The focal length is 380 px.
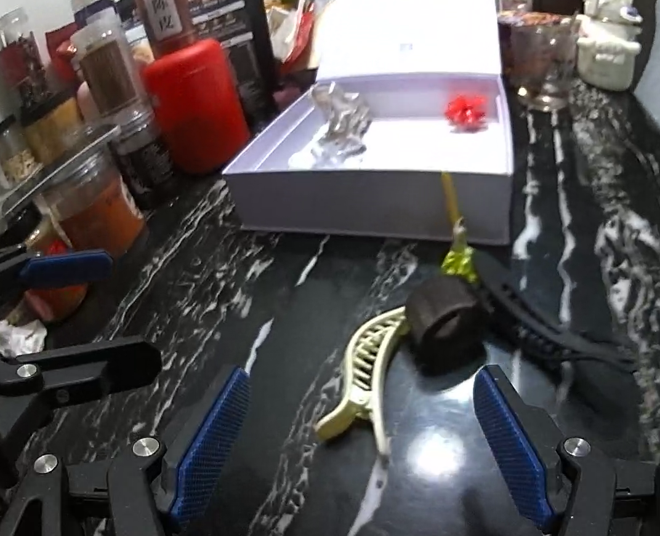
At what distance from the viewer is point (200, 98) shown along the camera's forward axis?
377mm

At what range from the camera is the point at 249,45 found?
440mm

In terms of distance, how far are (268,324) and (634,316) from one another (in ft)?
0.78

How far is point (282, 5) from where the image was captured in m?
0.60

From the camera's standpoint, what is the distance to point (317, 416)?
0.626 ft

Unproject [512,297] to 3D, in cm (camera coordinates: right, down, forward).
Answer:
(10.1, 1.7, 19.2)

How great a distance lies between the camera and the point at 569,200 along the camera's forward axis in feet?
0.88

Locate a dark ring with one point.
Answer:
[445, 324]

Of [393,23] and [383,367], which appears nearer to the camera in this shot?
[383,367]

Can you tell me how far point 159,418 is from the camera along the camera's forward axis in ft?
0.68

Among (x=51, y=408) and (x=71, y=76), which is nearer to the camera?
(x=51, y=408)

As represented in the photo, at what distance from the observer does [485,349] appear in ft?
0.64

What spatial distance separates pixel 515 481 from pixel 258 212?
27.6 centimetres

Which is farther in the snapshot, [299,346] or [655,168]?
[655,168]

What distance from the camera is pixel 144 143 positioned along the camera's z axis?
1.191ft

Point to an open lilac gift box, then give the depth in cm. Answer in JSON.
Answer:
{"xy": [388, 198], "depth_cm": 25.8}

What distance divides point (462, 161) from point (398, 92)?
13.5 cm

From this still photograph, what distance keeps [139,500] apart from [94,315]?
0.961 feet

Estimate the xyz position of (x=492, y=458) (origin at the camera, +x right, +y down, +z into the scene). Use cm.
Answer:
(7.5, 9.1, 15.2)
